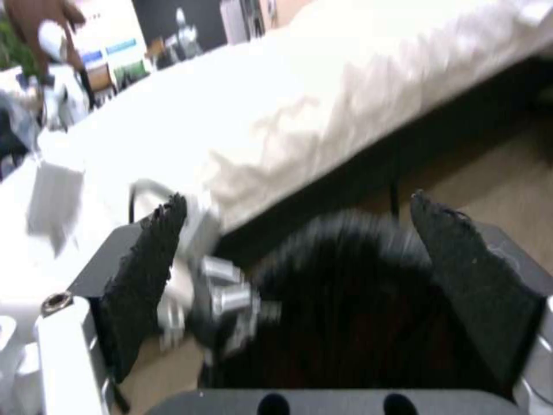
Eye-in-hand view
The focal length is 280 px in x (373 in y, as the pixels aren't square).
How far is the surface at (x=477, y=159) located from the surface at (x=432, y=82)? I get 66.9 cm.
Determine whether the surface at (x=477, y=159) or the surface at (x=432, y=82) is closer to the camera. The surface at (x=432, y=82) sits closer.
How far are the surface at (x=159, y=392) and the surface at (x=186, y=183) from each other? ~52.8 cm
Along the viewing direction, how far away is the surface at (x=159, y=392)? That's 82.8 cm.
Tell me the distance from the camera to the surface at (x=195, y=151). Depth: 60.7 cm.
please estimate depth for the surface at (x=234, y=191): Approximately 65.4 cm.
